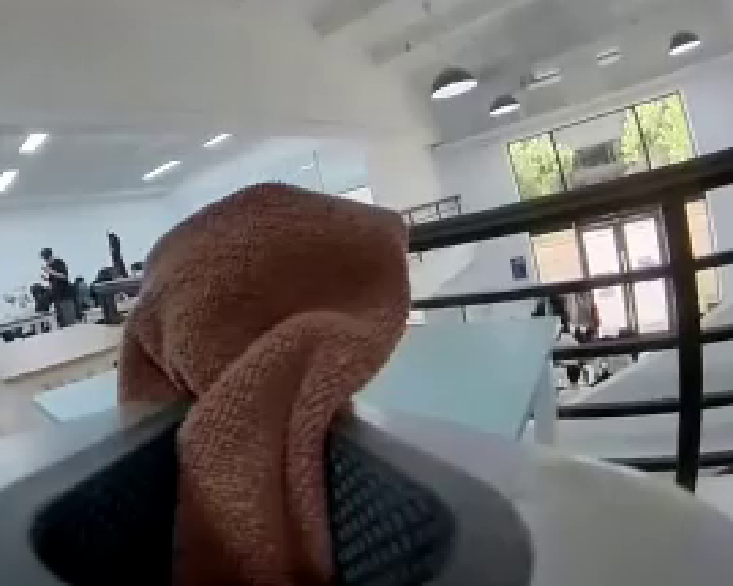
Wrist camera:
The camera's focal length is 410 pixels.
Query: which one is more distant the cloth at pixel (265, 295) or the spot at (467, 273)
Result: The spot at (467, 273) is more distant.
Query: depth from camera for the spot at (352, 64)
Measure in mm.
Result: I'd say 5392 mm.
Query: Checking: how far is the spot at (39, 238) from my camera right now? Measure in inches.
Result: Roughly 190.4 in from the viewpoint.
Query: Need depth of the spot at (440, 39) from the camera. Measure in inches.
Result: That's 203.1 in.
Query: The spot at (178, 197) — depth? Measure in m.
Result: Looks like 6.291 m.
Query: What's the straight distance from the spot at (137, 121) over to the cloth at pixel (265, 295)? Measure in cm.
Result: Approximately 355.0 cm.
